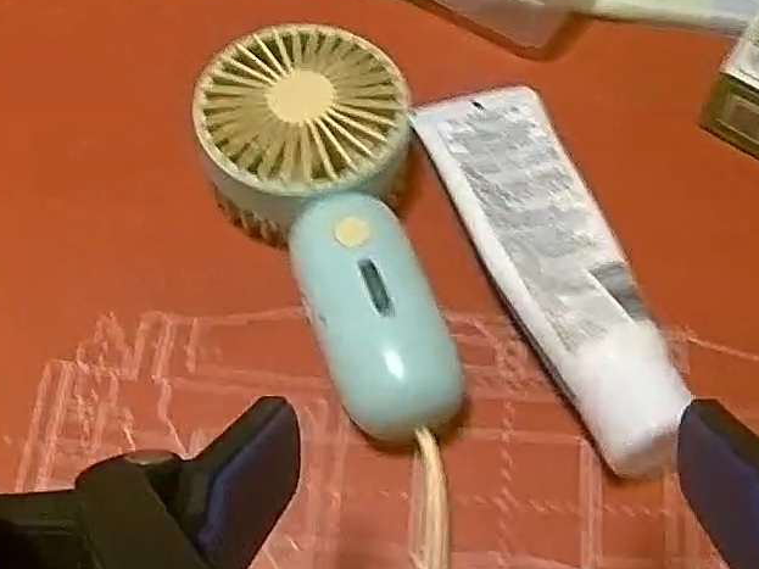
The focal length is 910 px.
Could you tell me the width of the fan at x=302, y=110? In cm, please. Looks like 6.3cm.
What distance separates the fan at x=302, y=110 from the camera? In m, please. I'd say 0.256m.
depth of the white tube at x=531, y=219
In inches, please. Roughly 10.6in.
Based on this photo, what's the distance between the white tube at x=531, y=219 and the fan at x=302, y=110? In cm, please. I'd say 7.4cm.
